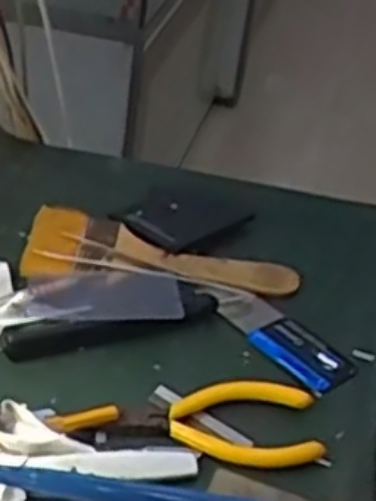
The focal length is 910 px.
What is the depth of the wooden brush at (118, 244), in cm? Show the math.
Edge pixels: (22, 254), (300, 275)
Real size across the view ≈ 17.3 cm
Size in pixels = √((300 - 22)² + (275 - 254)²) = 279 px
Distance from the camera = focal length × real size / size in pixels = 910 × 17.3 / 279 = 56.4 cm
